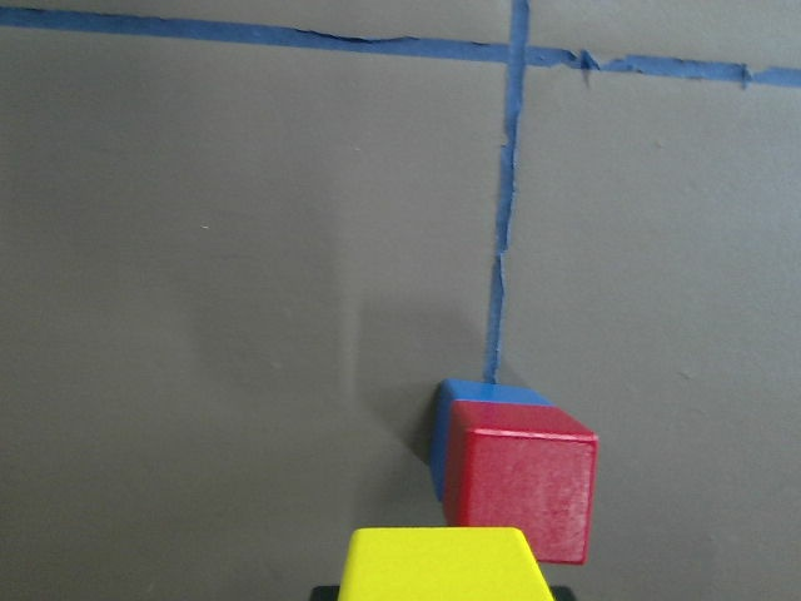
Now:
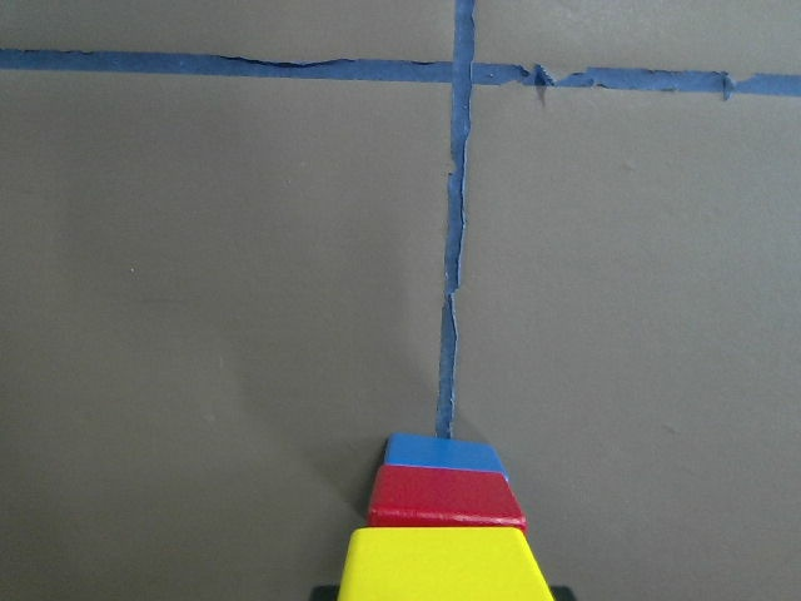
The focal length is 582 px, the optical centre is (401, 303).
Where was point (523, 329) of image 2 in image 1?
[563, 288]
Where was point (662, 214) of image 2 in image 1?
[686, 188]
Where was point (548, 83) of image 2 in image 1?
[593, 67]
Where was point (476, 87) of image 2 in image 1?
[528, 67]
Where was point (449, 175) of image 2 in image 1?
[502, 147]
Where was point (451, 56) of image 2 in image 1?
[507, 39]
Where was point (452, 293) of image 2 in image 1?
[501, 254]
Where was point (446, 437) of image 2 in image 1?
[491, 382]
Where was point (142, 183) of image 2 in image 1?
[218, 145]
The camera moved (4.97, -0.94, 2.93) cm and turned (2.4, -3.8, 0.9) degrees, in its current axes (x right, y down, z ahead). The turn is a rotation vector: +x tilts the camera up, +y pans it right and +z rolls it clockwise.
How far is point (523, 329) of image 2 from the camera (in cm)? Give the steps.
Match in image 1: (563, 288)
Lens distortion: small
Without the rotation = (563, 288) rotated by (-2.4, 3.8, -0.9) degrees = (605, 309)
Parallax in x = 605 - 523 = 82 px
Pixels from centre = 605 - 401 = 204 px
Depth = (focal length × move right - pixels from centre × move ahead) / parallax = (582 × 4.97 - 204 × 2.93) / 82 = (2892.54 - 597.72) / 82 = 2294.82 / 82 = 28.0 cm
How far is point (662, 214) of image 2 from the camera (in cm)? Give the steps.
Match in image 1: (686, 188)
Lens distortion: small
Without the rotation = (686, 188) rotated by (-2.4, 3.8, -0.9) degrees = (731, 205)
Parallax in x = 731 - 662 = 69 px
Pixels from centre = 731 - 401 = 330 px
Depth = (focal length × move right - pixels from centre × move ahead) / parallax = (582 × 4.97 - 330 × 2.93) / 69 = (2892.54 - 966.9) / 69 = 1925.64 / 69 = 27.9 cm
